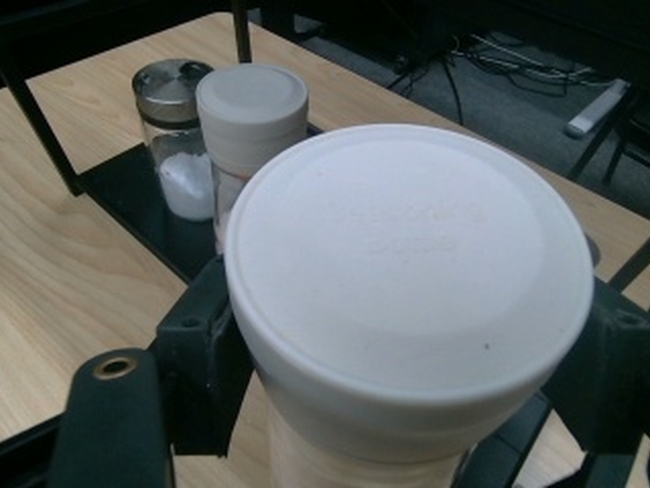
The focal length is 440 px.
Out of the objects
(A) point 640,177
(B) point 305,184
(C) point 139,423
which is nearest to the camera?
(C) point 139,423

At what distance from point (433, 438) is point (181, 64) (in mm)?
300

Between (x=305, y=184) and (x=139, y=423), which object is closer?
(x=139, y=423)

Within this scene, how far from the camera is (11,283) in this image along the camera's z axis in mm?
319

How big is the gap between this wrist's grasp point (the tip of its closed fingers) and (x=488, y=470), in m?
0.19

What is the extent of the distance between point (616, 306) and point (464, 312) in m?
0.03

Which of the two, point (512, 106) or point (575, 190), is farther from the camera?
point (512, 106)

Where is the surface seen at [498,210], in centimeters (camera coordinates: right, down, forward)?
(2.8, -0.5, 7.1)

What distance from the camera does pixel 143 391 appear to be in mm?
60

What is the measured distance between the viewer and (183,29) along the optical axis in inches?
22.80

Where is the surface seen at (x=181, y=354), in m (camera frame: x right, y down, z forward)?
(-0.022, 0.017, 0.069)

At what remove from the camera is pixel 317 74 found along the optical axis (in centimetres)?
53.2

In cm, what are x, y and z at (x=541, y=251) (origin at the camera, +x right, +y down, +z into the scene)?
(3.3, 0.1, 6.6)

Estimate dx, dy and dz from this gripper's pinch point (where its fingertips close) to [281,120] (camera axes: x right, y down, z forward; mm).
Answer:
(-34, -66, 102)

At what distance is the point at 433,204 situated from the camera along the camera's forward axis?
7.2 centimetres

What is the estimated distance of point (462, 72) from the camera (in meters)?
1.93

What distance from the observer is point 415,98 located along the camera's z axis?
5.847 feet

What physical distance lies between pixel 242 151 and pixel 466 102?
1.75m

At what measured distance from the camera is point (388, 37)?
5.950ft

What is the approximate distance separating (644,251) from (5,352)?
404mm

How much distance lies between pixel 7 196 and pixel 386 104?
1.228ft

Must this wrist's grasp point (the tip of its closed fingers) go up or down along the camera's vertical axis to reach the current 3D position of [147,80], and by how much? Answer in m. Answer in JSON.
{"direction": "up", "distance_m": 0.109}

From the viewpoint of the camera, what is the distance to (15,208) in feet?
1.20

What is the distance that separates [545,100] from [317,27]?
1062 millimetres

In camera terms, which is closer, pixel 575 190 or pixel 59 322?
pixel 59 322

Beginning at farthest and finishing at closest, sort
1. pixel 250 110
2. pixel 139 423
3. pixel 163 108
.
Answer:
pixel 163 108 → pixel 250 110 → pixel 139 423

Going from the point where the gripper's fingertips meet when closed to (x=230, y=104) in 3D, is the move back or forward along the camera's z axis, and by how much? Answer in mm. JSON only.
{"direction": "forward", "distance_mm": 103}
